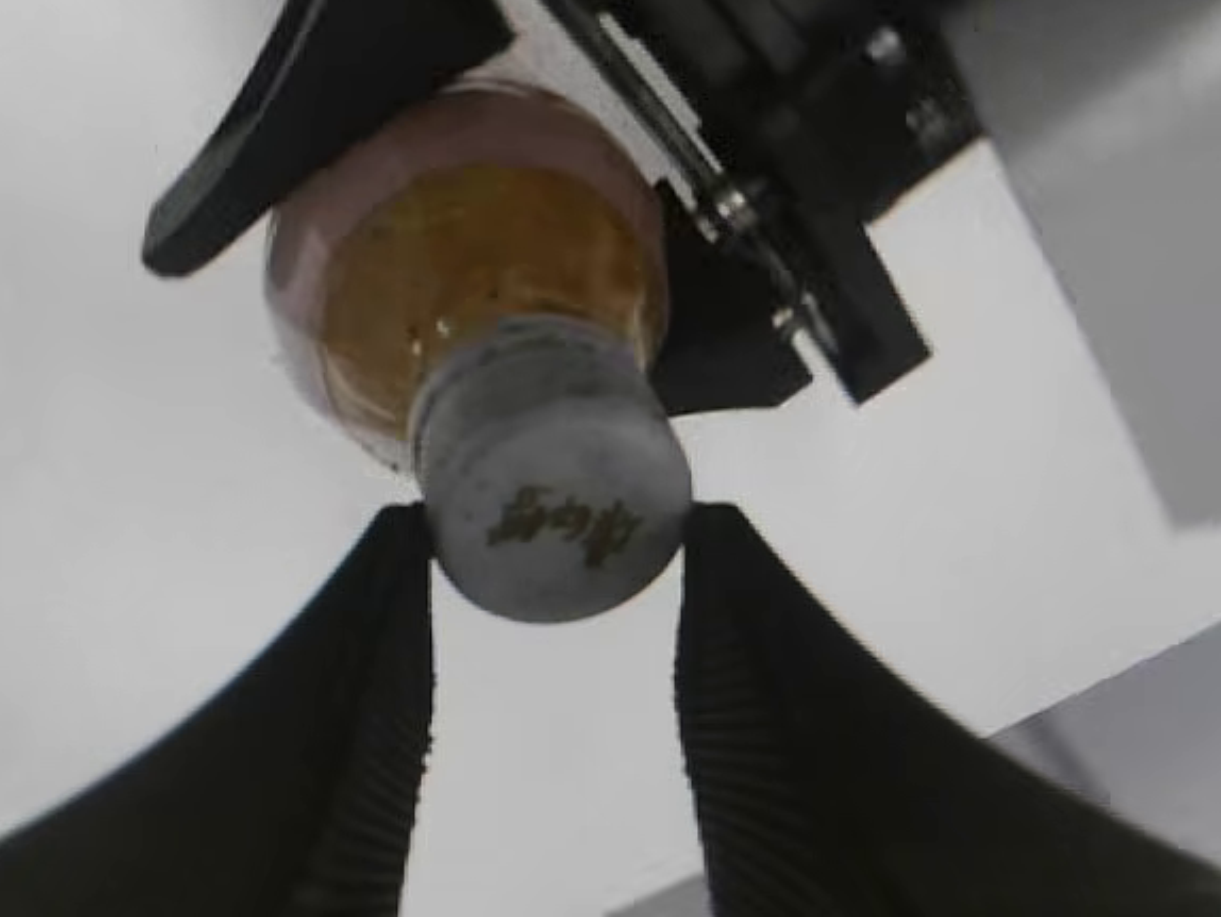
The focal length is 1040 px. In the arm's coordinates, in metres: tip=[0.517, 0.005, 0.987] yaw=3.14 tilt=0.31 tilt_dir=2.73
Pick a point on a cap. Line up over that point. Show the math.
Cap: pixel (556, 498)
Where the gripper would land: (560, 586)
Gap right in the picture ≈ -0.002 m
Gap up in the picture ≈ 0.018 m
Picture right, in the arm's axes = (cos(yaw), sin(yaw)) = (cos(3.14), sin(3.14)) = (-1.000, 0.002)
Picture up, in the arm's axes = (-sin(yaw), cos(yaw)) = (-0.002, -1.000)
Move = gap right × picture right + gap up × picture up = -0.002 × (-1.000, 0.002) + 0.018 × (-0.002, -1.000) = (0.002, -0.018) m
New position = tip + move = (0.517, 0.005) + (0.002, -0.018) = (0.519, -0.013) m
Length of the move = √(0.002² + (-0.018)²) = 0.018 m
Lined up before the move (within 0.02 m)? 0.018 < 0.02, so yes
